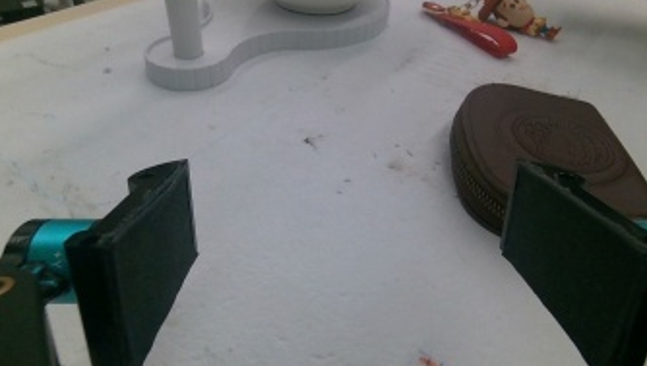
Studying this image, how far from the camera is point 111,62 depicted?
11.57 inches

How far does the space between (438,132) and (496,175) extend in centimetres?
7.4

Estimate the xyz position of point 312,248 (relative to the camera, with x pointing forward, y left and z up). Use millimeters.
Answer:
(187, 5, -29)

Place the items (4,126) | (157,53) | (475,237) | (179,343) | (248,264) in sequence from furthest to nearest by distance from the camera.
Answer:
(157,53), (4,126), (475,237), (248,264), (179,343)

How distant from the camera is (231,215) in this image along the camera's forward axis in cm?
19.6

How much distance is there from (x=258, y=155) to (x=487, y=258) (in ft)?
0.414

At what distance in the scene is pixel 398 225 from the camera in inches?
7.95

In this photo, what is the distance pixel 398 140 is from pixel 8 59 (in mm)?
275

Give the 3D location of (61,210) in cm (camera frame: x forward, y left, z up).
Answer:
(18.9, 12.1, -1.2)

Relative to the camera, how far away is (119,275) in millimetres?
68

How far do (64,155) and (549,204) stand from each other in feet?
0.736

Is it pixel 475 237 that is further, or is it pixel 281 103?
pixel 281 103

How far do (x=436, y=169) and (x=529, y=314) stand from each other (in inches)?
3.56

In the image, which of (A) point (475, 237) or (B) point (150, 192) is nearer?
(B) point (150, 192)

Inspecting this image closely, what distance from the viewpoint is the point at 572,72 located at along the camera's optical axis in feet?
1.126

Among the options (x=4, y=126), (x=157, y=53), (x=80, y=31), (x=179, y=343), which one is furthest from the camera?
(x=80, y=31)

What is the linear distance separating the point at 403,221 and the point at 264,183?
0.072 m

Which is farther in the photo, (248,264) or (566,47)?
(566,47)

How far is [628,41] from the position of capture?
404mm

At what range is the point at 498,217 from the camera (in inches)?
7.73

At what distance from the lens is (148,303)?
78 millimetres

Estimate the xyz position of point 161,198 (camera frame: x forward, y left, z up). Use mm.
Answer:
(85, 33, -3)

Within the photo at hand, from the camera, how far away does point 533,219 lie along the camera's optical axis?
0.098m
